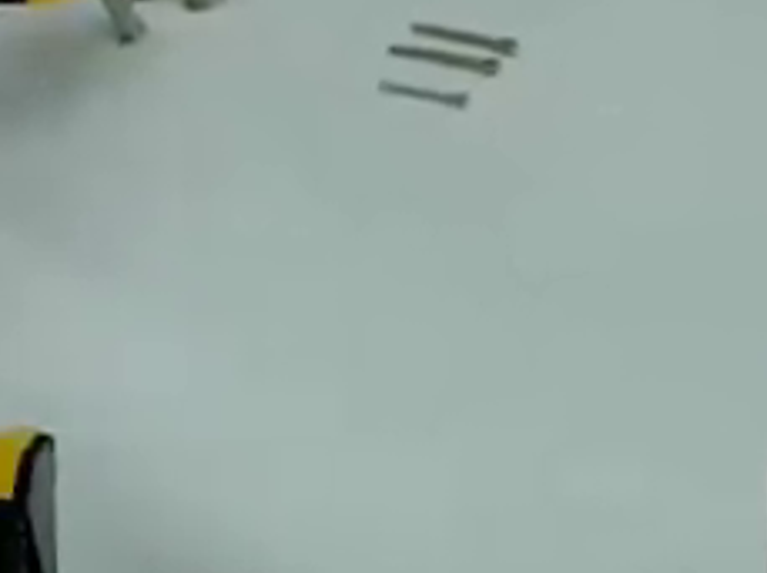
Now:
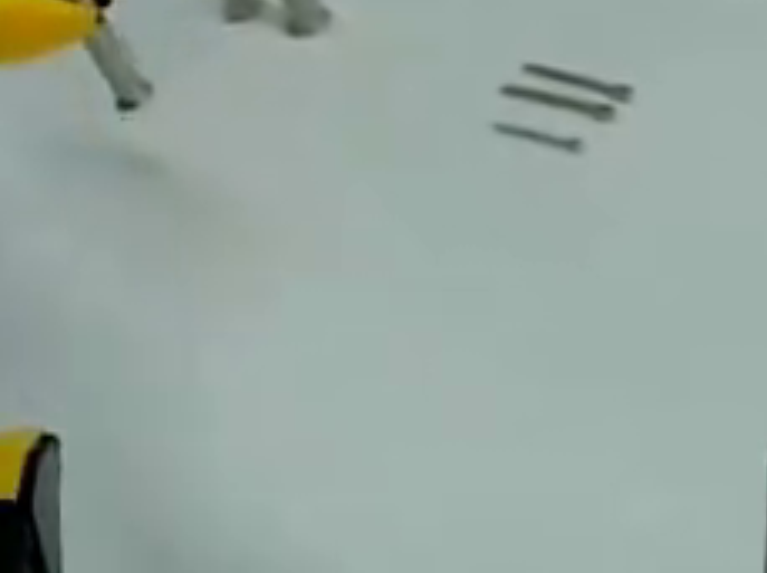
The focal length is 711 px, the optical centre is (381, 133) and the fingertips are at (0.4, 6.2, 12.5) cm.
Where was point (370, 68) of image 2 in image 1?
[265, 36]
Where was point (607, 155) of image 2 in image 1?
[494, 111]
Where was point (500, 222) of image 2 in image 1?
[387, 180]
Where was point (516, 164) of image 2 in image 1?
[401, 124]
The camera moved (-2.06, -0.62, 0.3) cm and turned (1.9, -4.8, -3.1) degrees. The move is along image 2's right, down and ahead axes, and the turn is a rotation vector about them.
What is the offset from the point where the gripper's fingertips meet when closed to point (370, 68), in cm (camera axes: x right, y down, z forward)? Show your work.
In image 1: (265, 36)
Lens distortion: small
With the camera's turn undone = (265, 36) rotated by (-1.9, 4.8, 3.1) degrees = (330, 56)
Parallax in x = 330 − 370 = -40 px
Pixels from centre = 330 − 381 = -51 px
Depth = (focal length × move right − pixels from centre × move ahead) / parallax = (711 × (-2.06) − (-51) × 0.3) / (-40) = (-1464.66 − (-15.3)) / (-40) = -1449.36 / (-40) = 36.2 cm
Right of the camera = (x − centre x) × depth / focal length = (370 − 381) × 36.2 / 711 = -0.6 cm
Down from the camera = (y − centre y) × depth / focal length = (68 − 133) × 36.2 / 711 = -3.3 cm
From the fingertips = (right, down, depth) − fingertips = (-0.6, -3.3, 36.2) − (0.4, 6.2, 12.5) = (-1.0, -9.5, 23.7) cm
Between the fingers? no
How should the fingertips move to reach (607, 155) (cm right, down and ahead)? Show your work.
In image 1: (494, 111)
Lens distortion: too large to triangulate
Depth by eye ≈ 27.6 cm
Right of the camera ≈ 9.1 cm
Down from the camera ≈ 0.9 cm
From the fingertips = (right, down, depth) − fingertips = (9.1, 0.9, 27.6) − (0.4, 6.2, 12.5) = (8.7, -5.3, 15.1) cm
Between the fingers? no
